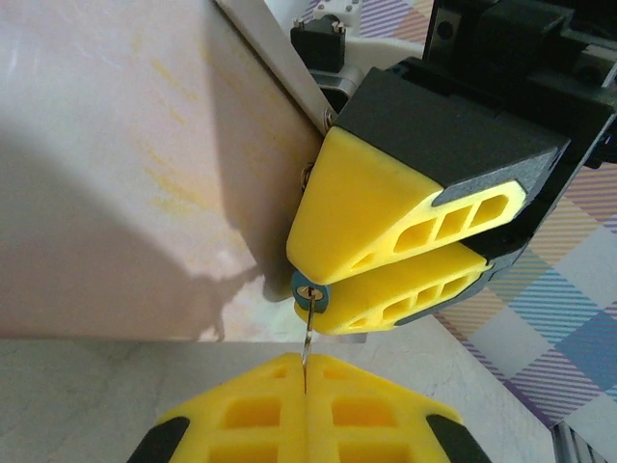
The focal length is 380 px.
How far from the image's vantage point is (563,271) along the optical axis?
1.848ft

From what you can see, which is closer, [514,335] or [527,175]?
[527,175]

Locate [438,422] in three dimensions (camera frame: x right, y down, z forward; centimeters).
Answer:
(2.2, 3.1, 6.1)

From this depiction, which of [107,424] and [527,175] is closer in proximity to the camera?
[527,175]

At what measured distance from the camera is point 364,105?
0.351 ft

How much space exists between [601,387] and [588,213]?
257mm

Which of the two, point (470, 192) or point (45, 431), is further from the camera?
point (45, 431)

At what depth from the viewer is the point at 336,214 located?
0.10 m

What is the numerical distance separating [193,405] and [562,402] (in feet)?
2.30

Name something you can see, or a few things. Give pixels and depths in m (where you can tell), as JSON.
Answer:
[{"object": "pink box", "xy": [116, 155]}, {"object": "key", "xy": [306, 349]}, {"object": "padlock", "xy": [310, 292], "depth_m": 0.110}]

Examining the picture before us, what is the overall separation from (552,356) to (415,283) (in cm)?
61.0

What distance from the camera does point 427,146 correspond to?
0.10 m

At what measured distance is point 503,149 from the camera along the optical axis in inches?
3.67

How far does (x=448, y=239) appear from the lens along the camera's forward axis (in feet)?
0.33

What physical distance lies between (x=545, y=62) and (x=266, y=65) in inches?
3.06

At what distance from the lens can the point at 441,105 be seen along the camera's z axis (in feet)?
0.34

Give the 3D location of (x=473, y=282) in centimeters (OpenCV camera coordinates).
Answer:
(5.9, 1.7, 13.1)

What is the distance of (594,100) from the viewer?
9.6cm
